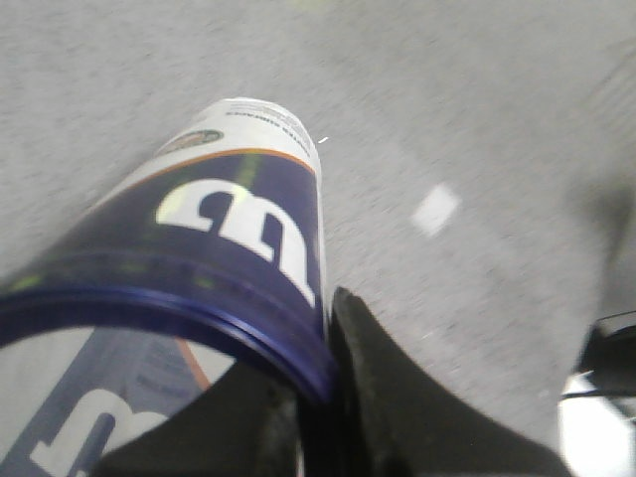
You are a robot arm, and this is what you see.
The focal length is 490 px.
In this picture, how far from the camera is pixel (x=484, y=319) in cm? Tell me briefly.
Somewhere near 39.2cm.
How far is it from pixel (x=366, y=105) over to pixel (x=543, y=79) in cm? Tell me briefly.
Just about 24.9cm.
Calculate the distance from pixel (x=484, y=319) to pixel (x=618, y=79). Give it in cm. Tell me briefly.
Around 41.9cm.
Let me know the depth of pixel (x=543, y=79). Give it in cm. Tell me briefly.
That's 55.3cm.
